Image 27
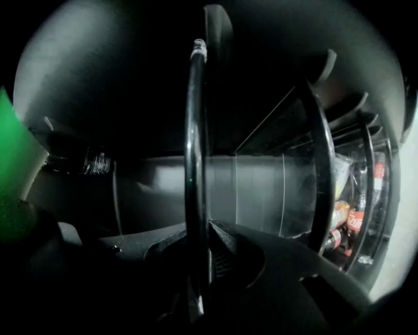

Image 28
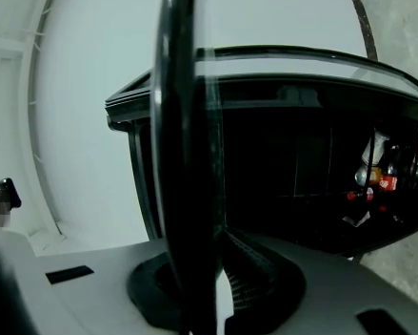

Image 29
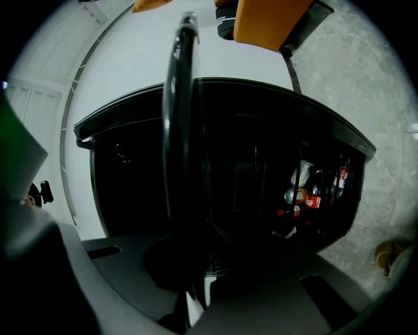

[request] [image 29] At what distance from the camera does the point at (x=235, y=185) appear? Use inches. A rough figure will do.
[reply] 18 inches, roughly.
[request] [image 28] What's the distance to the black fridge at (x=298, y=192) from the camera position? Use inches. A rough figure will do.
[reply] Roughly 20 inches from the viewpoint.
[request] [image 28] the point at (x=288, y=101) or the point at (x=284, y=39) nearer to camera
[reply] That would be the point at (x=288, y=101).
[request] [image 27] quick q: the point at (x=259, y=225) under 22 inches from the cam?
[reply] yep
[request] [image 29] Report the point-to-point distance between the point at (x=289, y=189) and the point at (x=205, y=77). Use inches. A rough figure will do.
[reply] Roughly 20 inches.
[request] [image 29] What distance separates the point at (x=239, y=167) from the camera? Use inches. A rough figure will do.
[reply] 17 inches.
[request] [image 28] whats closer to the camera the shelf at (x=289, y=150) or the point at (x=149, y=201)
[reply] The point at (x=149, y=201), I think.
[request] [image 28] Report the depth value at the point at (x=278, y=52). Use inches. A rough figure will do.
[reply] 13 inches or so.
